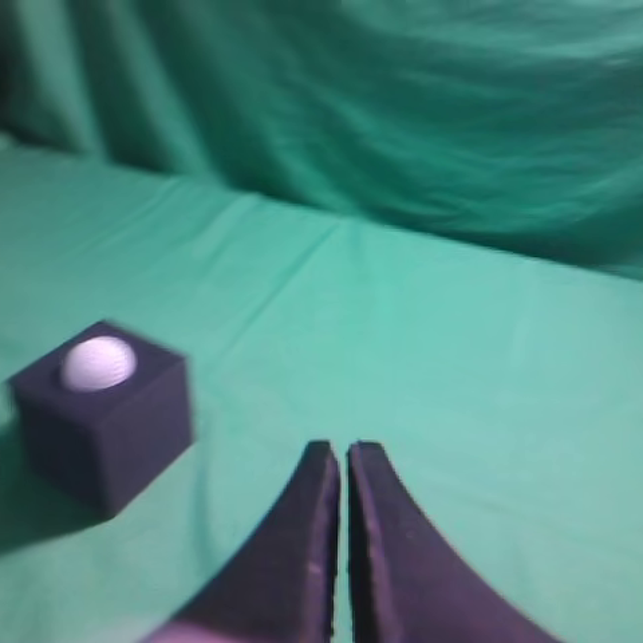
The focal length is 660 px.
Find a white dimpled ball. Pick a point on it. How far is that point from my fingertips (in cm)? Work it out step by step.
Where the fingertips would meet: at (338, 435), depth ≈ 12.1 cm
White dimpled ball: at (98, 362), depth ≈ 41.5 cm
Forward = object depth − fingertip depth = 41.5 − 12.1 = 29.4 cm
Right of the fingertips ≈ -15.3 cm
Down from the fingertips ≈ 1.5 cm
Distance = √(forward² + right² + down²) = √(29.4² + (-15.3)² + 1.5²) = 33.2 cm
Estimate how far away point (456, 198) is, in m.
0.76
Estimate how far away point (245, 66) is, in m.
0.79
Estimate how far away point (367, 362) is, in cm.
56.8
